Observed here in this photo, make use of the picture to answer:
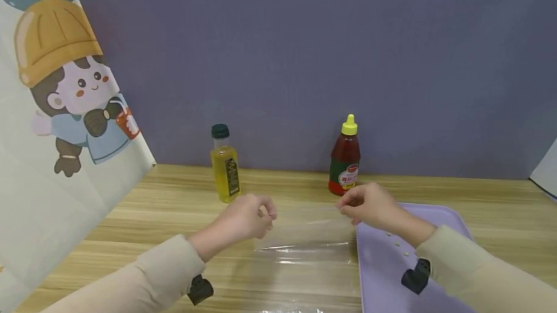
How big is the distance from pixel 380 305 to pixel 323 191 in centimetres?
29.9

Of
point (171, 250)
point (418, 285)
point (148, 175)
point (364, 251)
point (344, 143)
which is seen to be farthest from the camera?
point (148, 175)

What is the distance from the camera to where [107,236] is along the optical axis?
580 millimetres

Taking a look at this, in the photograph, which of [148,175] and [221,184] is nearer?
[221,184]

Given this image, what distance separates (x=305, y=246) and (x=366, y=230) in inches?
5.22

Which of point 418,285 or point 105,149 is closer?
point 418,285

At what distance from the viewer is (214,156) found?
59.5 cm

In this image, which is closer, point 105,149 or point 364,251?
point 364,251

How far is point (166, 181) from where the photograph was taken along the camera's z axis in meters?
0.735

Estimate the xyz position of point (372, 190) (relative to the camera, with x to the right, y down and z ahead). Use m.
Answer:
(0.145, 0.058, 0.427)

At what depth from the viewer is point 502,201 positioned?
0.622 m

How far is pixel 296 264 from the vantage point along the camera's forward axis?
0.512 m

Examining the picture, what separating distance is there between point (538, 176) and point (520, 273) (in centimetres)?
55.5

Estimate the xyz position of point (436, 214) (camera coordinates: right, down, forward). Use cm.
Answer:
(33.3, 13.7, 58.1)

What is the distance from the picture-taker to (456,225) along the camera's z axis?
548 mm

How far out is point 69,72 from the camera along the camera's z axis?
1.727ft

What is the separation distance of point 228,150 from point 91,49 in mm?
341

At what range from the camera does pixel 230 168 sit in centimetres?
60.9

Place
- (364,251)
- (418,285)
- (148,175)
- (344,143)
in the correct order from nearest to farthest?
(418,285), (364,251), (344,143), (148,175)

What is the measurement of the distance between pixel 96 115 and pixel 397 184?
712 millimetres

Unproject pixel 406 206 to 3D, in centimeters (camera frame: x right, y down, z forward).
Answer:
(28.3, 12.3, 61.0)

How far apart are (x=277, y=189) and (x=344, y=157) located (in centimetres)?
18.6

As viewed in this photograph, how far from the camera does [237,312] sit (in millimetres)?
435
